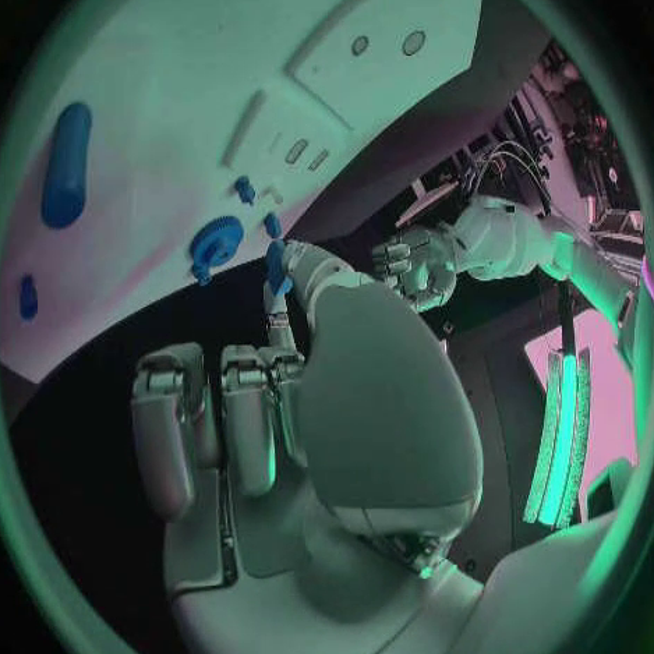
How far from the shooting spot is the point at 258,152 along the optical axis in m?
0.108

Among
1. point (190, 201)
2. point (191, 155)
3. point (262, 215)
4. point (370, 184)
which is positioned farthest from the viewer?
point (370, 184)

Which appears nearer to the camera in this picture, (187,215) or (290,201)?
(187,215)

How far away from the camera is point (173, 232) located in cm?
11.7

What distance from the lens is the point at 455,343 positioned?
244.6 centimetres

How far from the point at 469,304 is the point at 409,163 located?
2728 mm

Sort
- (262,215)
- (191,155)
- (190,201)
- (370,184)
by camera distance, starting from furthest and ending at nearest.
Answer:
(370,184)
(262,215)
(190,201)
(191,155)

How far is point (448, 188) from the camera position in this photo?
3.542ft

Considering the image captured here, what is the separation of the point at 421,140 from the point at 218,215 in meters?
0.326

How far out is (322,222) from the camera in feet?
1.222

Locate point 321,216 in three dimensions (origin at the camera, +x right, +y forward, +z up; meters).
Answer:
(-0.010, 0.340, 0.171)

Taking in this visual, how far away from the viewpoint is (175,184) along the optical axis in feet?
0.275

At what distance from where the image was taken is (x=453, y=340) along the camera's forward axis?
2.496 metres

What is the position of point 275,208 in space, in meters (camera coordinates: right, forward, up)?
(-0.063, 0.208, 0.117)

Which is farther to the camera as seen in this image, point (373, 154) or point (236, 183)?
point (373, 154)

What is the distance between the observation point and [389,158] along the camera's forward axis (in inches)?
9.92

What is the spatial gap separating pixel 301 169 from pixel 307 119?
0.054 meters

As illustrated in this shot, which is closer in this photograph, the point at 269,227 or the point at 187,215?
the point at 187,215

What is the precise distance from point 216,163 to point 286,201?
12.1 cm

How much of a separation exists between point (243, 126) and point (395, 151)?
0.828 ft

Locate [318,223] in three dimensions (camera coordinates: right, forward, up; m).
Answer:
(-0.017, 0.368, 0.172)

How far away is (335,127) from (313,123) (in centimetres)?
2.9

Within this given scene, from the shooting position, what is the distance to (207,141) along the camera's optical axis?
7.7 centimetres
